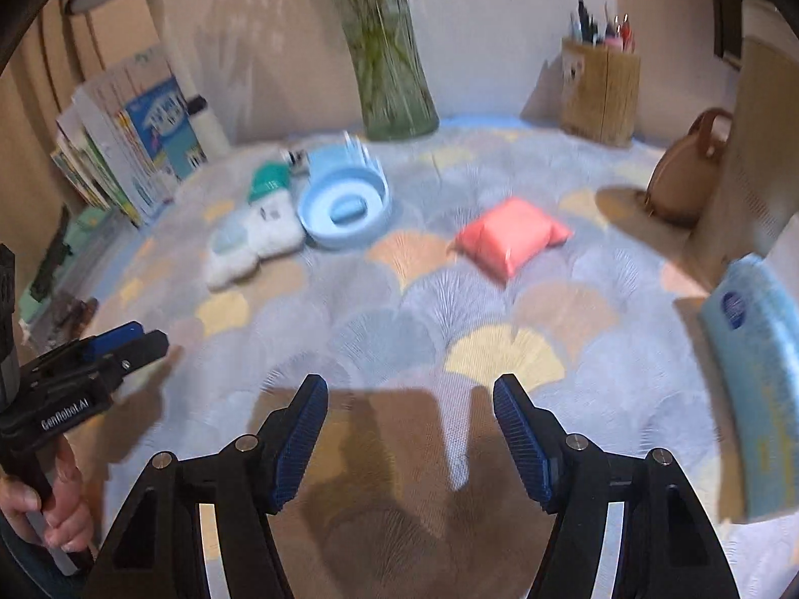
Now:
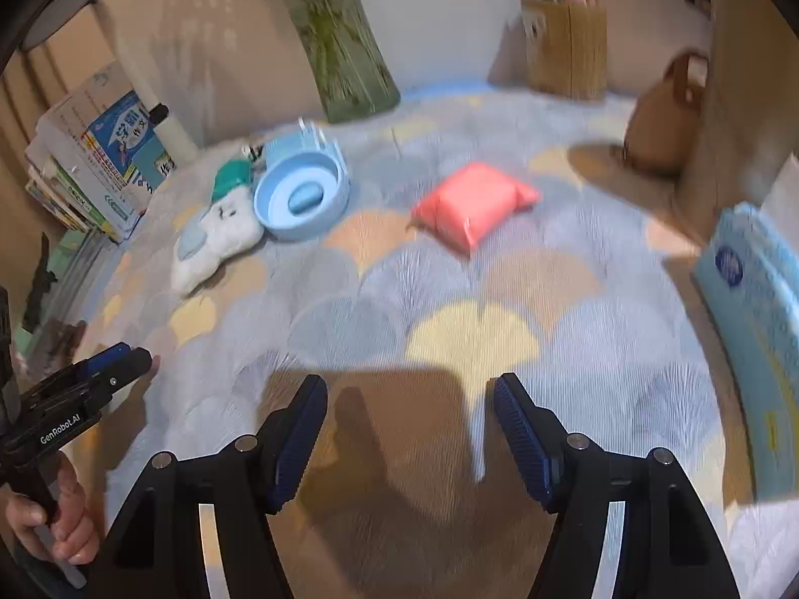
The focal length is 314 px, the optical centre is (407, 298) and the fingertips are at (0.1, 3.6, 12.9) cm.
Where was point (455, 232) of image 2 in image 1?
[496, 260]
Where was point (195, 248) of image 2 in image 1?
[233, 244]
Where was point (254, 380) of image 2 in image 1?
[287, 379]
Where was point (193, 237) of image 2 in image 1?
[233, 234]
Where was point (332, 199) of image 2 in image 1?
[378, 215]
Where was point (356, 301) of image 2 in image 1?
[397, 314]
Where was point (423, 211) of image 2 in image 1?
[466, 237]
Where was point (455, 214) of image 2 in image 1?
[496, 243]
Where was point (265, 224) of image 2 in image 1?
[308, 230]
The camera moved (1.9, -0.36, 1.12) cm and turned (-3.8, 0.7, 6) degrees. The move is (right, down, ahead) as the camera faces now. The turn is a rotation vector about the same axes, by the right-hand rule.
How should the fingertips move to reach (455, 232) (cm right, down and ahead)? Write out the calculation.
In image 1: (496, 260)
Lens distortion: too large to triangulate
Depth by eye ≈ 15.1 cm
Right of the camera ≈ 2.4 cm
Down from the camera ≈ -3.3 cm
Offset = (right, down, depth) - fingertips = (2.4, -3.3, 15.1) - (0.1, 3.6, 12.9) = (2.3, -6.9, 2.2) cm
Is that point where the fingertips would close? no
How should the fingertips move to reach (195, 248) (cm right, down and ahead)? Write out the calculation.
In image 1: (233, 244)
Lens distortion: too large to triangulate
Depth by eye ≈ 18.1 cm
Right of the camera ≈ -14.9 cm
Down from the camera ≈ -3.5 cm
Offset = (right, down, depth) - fingertips = (-14.9, -3.5, 18.1) - (0.1, 3.6, 12.9) = (-15.0, -7.1, 5.2) cm
Is that point where the fingertips would close? no
